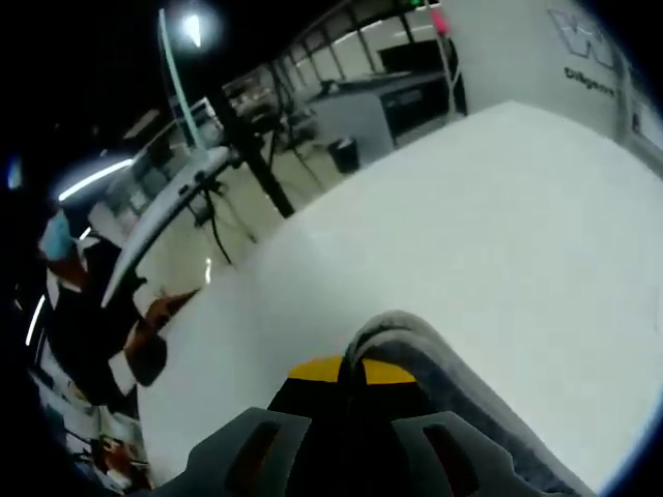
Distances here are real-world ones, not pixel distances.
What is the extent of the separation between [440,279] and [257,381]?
0.565ft

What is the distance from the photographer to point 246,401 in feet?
0.462

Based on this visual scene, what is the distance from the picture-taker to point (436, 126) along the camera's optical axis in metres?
1.832

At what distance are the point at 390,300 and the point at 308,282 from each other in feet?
0.268

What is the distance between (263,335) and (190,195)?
7.03 inches

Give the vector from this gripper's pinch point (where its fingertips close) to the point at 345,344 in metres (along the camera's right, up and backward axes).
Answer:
(-0.012, -0.007, -0.025)

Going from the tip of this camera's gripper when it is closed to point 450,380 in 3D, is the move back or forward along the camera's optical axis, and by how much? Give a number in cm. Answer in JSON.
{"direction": "back", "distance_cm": 3.1}

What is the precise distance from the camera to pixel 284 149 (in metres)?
2.947

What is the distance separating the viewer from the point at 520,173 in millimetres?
204

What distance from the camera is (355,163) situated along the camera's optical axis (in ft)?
6.418

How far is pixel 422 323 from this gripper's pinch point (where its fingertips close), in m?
0.043

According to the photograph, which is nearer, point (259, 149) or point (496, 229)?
point (496, 229)

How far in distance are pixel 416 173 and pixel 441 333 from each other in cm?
21.7

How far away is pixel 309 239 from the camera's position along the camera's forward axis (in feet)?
0.819

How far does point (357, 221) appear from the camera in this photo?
0.792ft

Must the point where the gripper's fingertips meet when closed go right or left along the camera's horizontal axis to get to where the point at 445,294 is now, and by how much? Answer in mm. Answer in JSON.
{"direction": "right", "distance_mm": 63}

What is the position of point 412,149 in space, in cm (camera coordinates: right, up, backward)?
(11.1, 18.3, -32.2)

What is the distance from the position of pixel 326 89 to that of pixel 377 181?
2165 mm

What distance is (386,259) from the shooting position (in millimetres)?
192

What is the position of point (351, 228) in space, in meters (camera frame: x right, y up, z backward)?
(0.006, 0.033, -0.237)

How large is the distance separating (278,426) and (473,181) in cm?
28.5

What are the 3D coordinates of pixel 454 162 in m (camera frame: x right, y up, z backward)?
(0.153, 0.138, -0.262)

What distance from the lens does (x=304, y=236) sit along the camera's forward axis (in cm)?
25.6

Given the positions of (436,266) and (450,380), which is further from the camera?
(436,266)

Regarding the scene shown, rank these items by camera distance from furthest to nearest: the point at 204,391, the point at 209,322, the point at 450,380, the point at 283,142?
1. the point at 283,142
2. the point at 209,322
3. the point at 204,391
4. the point at 450,380

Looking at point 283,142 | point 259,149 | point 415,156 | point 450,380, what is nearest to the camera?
point 450,380

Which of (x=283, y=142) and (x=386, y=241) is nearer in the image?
(x=386, y=241)
